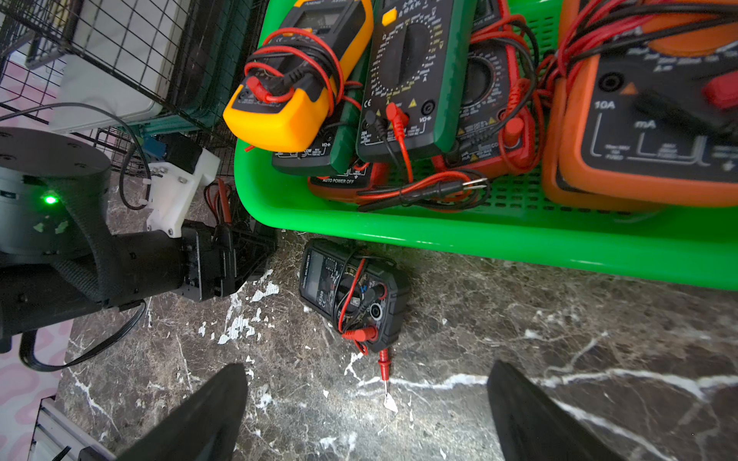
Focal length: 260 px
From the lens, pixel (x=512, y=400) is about 0.081 meters away.
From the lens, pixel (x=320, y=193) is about 0.274 meters away.
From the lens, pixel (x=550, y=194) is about 0.194 meters away.
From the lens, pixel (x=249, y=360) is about 0.322 meters away.
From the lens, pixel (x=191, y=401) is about 0.073 meters away.
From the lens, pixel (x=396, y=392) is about 0.242 meters away.
